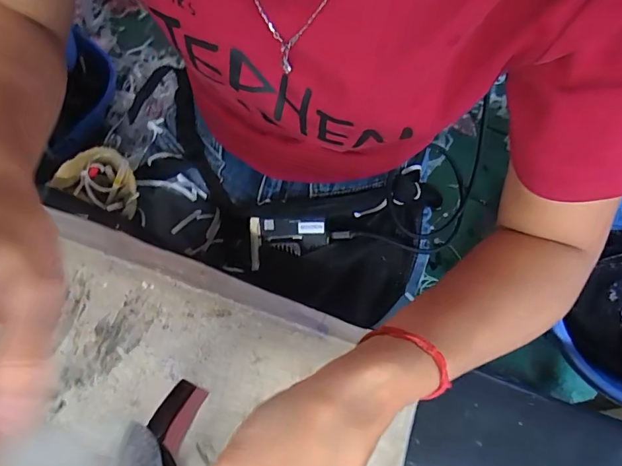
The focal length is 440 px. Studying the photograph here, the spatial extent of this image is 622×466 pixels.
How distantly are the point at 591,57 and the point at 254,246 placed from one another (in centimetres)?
31.1

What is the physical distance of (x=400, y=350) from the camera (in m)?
0.202

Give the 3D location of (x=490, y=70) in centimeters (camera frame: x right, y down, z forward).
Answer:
(8.6, -7.8, 21.4)

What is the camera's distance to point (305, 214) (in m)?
0.430

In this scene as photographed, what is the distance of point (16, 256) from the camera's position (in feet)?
0.537

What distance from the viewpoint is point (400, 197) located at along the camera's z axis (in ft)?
1.441

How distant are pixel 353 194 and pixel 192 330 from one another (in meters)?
0.210

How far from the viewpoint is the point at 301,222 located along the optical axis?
1.407 ft

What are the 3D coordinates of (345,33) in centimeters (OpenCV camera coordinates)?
(1.7, -9.8, 21.8)

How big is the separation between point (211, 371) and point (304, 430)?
172 millimetres

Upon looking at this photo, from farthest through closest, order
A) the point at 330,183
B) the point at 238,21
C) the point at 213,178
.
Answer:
the point at 213,178
the point at 330,183
the point at 238,21

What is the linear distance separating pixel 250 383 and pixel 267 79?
206 millimetres

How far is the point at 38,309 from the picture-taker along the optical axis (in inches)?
6.42

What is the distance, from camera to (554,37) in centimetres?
18.4

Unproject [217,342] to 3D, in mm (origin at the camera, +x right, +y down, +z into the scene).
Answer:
(-69, 80, 320)

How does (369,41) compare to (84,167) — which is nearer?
(369,41)

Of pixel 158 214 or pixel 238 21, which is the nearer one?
pixel 238 21

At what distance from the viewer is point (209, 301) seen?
32.7 centimetres

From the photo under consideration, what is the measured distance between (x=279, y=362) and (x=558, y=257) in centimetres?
19.4

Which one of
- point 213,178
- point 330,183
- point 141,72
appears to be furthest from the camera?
point 141,72

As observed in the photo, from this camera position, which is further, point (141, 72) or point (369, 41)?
point (141, 72)

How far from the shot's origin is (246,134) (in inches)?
15.87
